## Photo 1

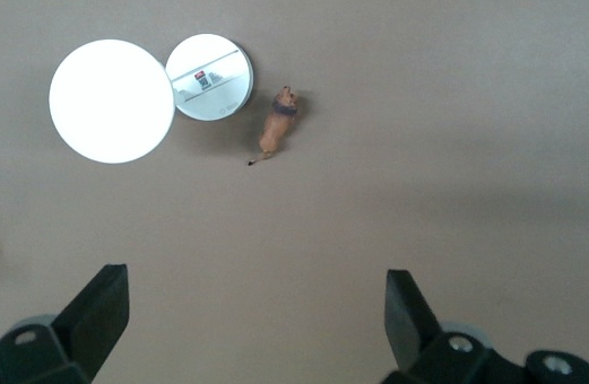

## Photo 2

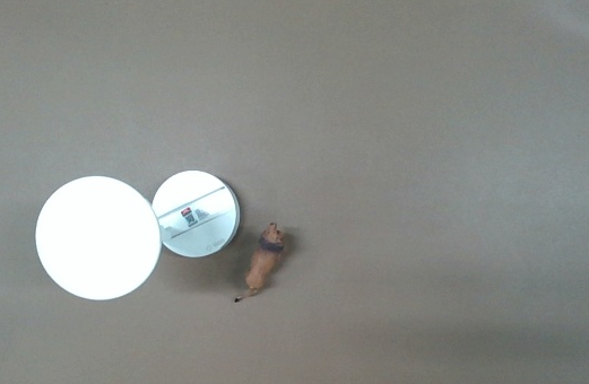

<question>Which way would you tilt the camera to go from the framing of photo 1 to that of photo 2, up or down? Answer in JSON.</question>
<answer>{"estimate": "up"}</answer>
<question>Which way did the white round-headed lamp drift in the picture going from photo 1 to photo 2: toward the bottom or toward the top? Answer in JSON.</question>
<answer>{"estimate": "toward the bottom"}</answer>
